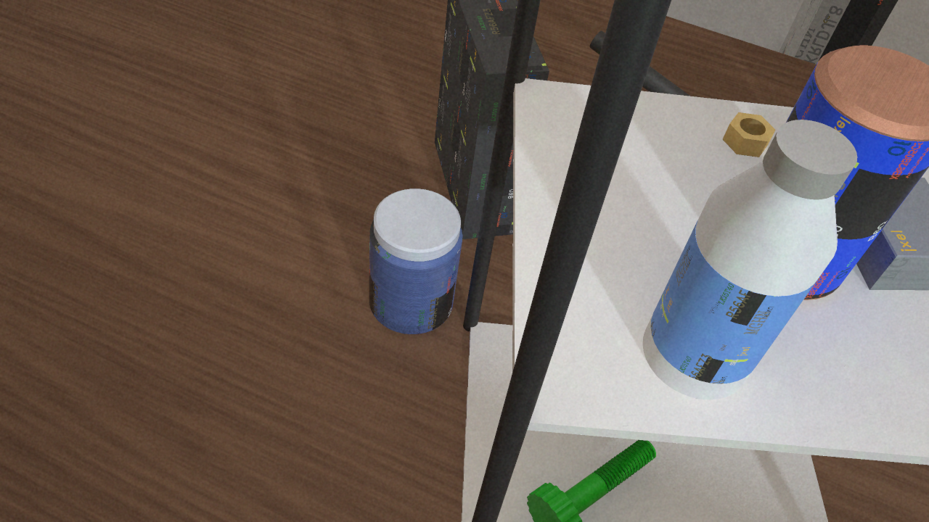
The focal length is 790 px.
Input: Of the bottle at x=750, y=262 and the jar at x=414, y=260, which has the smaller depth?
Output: The bottle
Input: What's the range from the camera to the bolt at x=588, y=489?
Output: 614 millimeters
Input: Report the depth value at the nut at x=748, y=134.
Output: 495 millimeters
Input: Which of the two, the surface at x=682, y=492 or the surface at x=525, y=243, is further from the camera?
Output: The surface at x=682, y=492
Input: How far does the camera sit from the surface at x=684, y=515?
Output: 644 millimeters
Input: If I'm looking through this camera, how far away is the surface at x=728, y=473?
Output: 672 millimeters
